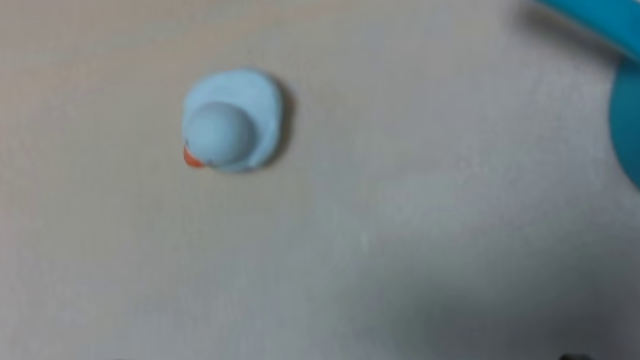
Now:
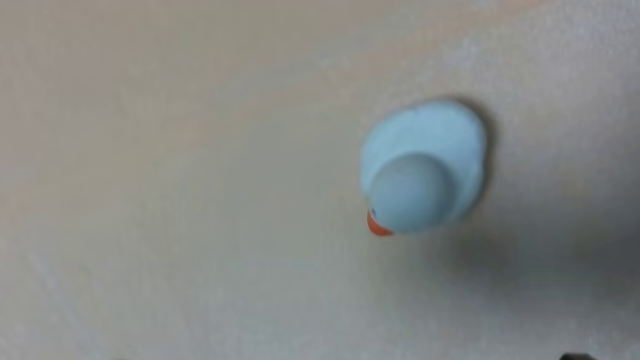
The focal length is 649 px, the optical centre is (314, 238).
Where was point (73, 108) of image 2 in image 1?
out of view
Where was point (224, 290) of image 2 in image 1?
[58, 224]
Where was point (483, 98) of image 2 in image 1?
[284, 77]
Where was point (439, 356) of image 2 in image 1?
[245, 291]
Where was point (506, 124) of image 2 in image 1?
[302, 100]
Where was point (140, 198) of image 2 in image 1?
out of view
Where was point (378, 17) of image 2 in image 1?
[205, 5]
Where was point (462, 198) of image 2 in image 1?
[263, 147]
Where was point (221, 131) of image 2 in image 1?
[67, 82]
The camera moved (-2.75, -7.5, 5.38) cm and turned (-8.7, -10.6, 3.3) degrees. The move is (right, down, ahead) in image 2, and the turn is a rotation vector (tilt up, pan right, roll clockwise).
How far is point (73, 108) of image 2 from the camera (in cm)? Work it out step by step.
Match in image 1: out of view, so can't triangulate
Depth ≈ 26.8 cm
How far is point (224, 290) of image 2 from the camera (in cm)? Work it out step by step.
Match in image 1: (58, 224)
Lens distortion: small
With the camera's turn undone = (58, 224) rotated by (8.7, 10.6, -3.3) degrees = (183, 138)
Parallax in y = 138 - 290 = -152 px
Pixels from centre = 138 - 238 = -100 px
Depth = (focal length × move down - pixels from centre × move ahead) / parallax = (649 × (-7.5) - (-100) × 5.38) / (-152) = (-4867.5 - (-538)) / (-152) = -4329.5 / (-152) = 28.5 cm
